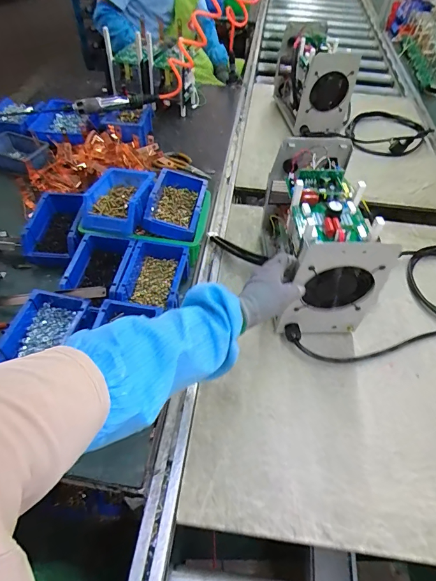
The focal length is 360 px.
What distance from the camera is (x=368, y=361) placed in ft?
2.13

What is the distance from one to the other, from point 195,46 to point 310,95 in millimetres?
377

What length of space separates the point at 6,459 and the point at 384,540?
0.50 metres

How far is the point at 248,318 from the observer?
0.47 metres

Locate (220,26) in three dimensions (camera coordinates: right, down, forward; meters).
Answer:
(0.011, -1.248, 1.714)

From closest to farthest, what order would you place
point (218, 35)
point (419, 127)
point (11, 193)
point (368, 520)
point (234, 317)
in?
1. point (234, 317)
2. point (368, 520)
3. point (11, 193)
4. point (419, 127)
5. point (218, 35)

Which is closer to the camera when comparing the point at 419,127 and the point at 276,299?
the point at 276,299

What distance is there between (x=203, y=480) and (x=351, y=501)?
21.0 centimetres

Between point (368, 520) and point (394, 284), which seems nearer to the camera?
point (368, 520)

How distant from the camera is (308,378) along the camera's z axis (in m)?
0.63

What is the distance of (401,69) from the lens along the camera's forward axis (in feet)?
5.13

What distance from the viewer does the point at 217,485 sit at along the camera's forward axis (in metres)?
0.52

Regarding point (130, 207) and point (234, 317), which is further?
point (130, 207)

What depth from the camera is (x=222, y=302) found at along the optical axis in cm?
44.0

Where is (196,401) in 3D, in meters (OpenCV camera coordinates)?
(-0.035, 0.180, 0.592)

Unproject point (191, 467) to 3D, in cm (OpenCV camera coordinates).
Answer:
(-3.9, 25.9, 53.2)

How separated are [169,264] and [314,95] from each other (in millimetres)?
723

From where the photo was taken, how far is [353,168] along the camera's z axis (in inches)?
40.34

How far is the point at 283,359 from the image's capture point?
0.65 m

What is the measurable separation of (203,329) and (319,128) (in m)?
0.95

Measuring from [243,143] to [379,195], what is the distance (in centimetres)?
46.2

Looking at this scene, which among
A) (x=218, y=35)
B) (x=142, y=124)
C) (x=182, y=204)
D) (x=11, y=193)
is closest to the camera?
(x=182, y=204)

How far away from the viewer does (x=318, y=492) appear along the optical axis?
515mm
